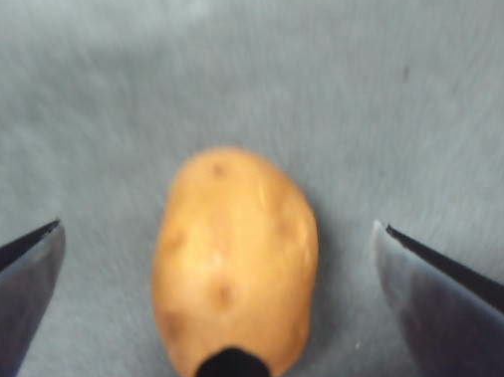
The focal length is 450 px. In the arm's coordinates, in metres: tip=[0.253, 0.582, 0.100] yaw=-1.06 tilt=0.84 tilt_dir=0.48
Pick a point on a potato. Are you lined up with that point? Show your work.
Potato: at (235, 262)
Spot straight below the gripper: (223, 249)
Gap right in the picture ≈ 0.003 m
Gap up in the picture ≈ -0.004 m
Picture right, in the arm's axes = (cos(yaw), sin(yaw)) = (cos(-1.06), sin(-1.06)) = (0.489, -0.872)
Picture up, in the arm's axes = (-sin(yaw), cos(yaw)) = (0.872, 0.489)
Move = gap right × picture right + gap up × picture up = 0.003 × (0.489, -0.872) + (-0.004) × (0.872, 0.489) = (-0.002, -0.005) m
New position = tip + move = (0.253, 0.582) + (-0.002, -0.005) = (0.251, 0.577) m
Distance to move = √((-0.002)² + (-0.005)²) = 0.005 m
Lined up (within 0.02 m)? 0.005 < 0.02, so yes
